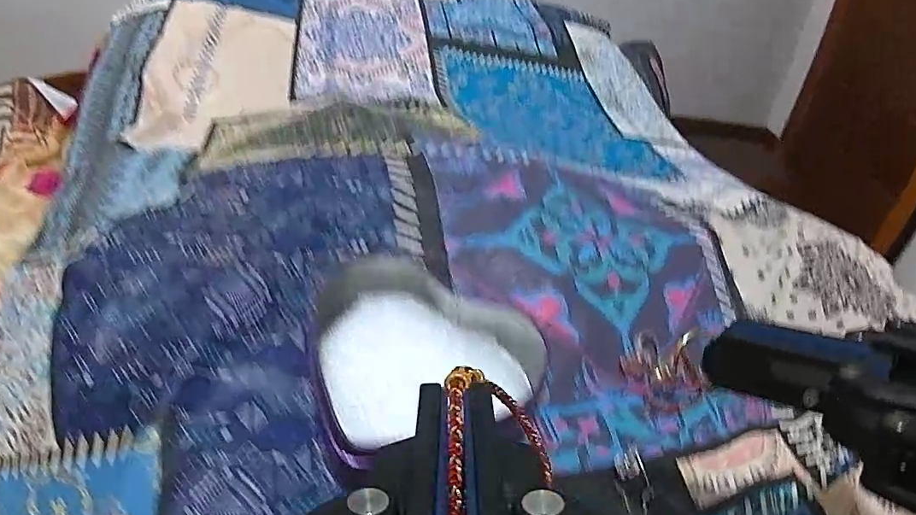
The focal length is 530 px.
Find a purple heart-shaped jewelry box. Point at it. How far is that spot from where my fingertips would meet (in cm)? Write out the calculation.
Where the fingertips would meet: pixel (457, 405), depth ~ 13.1 cm
Purple heart-shaped jewelry box: pixel (427, 354), depth ~ 22.0 cm
Forward = object depth - fingertip depth = 22.0 - 13.1 = 8.9 cm
Right of the fingertips ~ -1.3 cm
Down from the fingertips ~ 0.2 cm
Total distance = sqrt(forward**2 + right**2 + down**2) = sqrt(8.9**2 + (-1.3)**2 + 0.2**2) = 9.0 cm
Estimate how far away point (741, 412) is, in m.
0.26
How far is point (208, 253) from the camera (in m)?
0.26
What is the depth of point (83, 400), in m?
0.20
